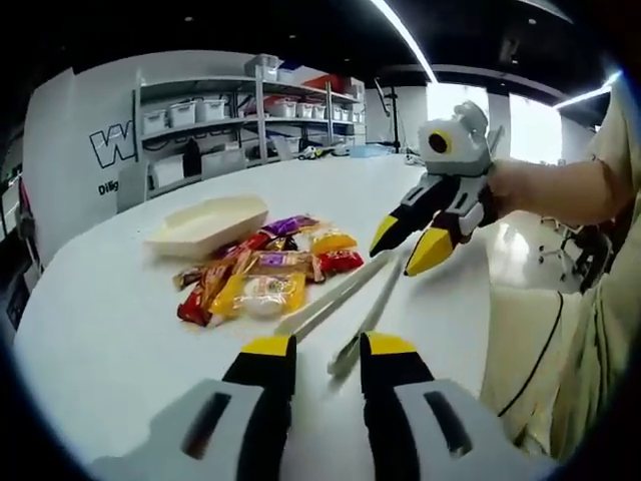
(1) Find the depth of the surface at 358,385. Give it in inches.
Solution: 3.9in
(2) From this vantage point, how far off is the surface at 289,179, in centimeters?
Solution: 66.1cm
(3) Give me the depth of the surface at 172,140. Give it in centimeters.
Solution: 186.6cm
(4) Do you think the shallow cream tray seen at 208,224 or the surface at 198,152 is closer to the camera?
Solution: The shallow cream tray seen at 208,224
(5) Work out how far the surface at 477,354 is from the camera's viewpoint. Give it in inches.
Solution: 3.9in
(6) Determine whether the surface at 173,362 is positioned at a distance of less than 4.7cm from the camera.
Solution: No
